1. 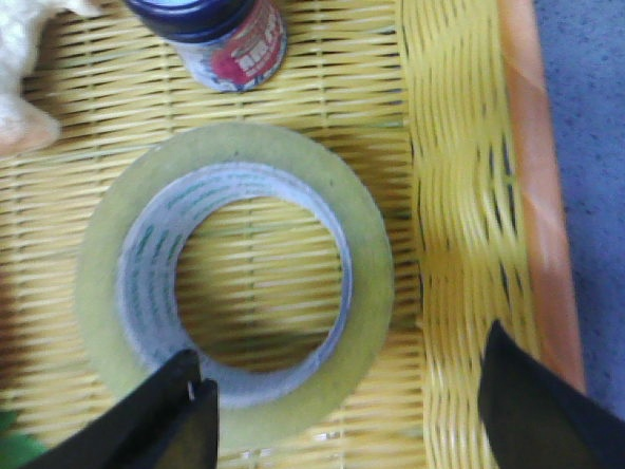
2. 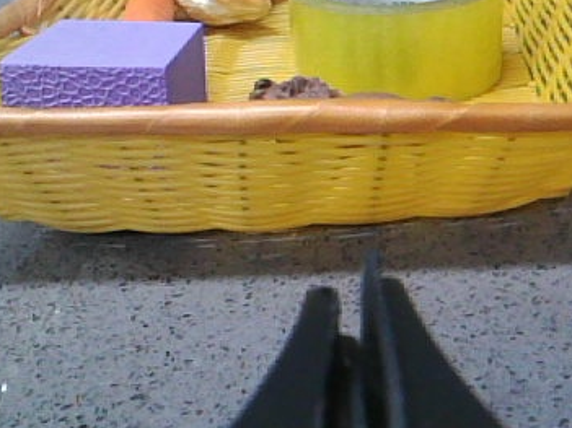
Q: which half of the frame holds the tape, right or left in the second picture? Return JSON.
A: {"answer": "right"}
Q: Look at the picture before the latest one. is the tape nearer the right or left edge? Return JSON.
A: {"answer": "left"}
